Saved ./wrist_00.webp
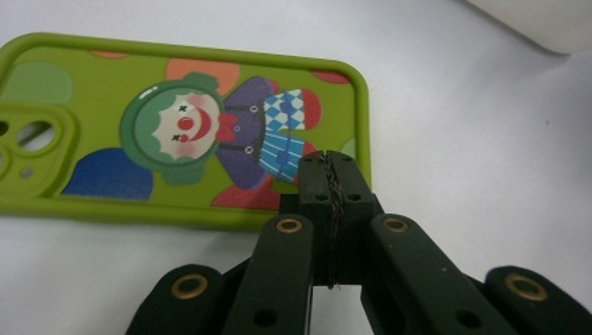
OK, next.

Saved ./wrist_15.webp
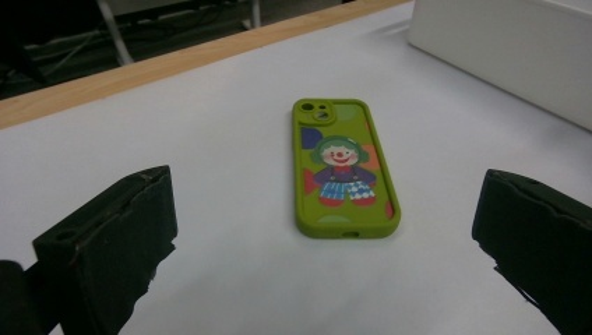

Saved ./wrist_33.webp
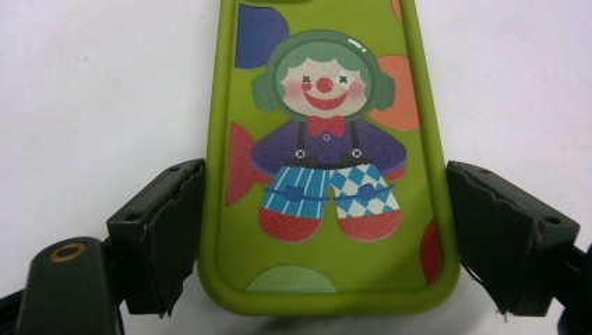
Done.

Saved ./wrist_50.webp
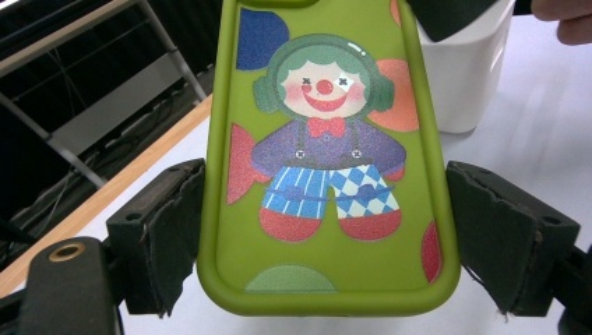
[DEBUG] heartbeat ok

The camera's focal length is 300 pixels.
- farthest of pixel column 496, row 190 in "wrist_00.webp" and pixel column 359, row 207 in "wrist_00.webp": pixel column 496, row 190 in "wrist_00.webp"
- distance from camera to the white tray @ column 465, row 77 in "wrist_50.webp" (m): 0.235
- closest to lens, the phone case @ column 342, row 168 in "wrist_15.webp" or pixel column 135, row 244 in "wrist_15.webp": pixel column 135, row 244 in "wrist_15.webp"
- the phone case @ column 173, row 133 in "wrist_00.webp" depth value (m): 0.120
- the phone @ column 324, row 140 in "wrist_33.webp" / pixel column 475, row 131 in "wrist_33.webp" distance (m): 0.066
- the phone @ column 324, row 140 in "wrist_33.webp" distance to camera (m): 0.090
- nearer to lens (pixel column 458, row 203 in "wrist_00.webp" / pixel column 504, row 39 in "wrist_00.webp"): pixel column 458, row 203 in "wrist_00.webp"
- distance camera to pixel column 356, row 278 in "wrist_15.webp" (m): 0.194
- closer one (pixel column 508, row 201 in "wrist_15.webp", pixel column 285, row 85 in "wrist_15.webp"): pixel column 508, row 201 in "wrist_15.webp"
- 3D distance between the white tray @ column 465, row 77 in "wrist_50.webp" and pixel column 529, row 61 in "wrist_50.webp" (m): 0.151
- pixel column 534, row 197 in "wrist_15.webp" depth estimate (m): 0.062
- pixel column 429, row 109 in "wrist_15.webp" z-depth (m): 0.318
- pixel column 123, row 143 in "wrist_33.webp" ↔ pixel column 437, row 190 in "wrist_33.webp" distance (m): 0.118
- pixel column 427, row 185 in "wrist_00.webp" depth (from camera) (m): 0.131
